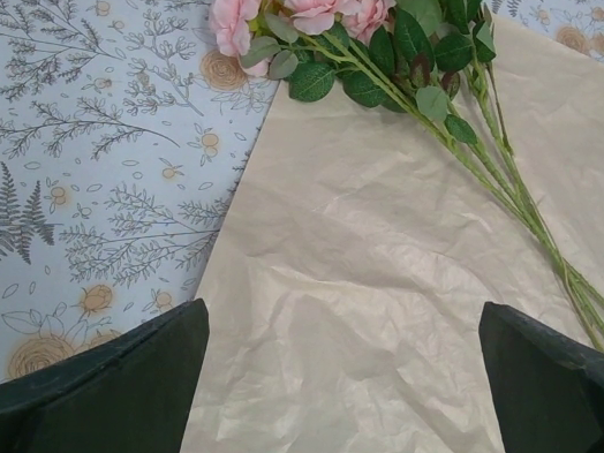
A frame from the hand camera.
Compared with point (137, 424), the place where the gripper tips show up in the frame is higher.
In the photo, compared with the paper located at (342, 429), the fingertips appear higher.
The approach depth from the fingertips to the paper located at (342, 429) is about 4.7 cm.
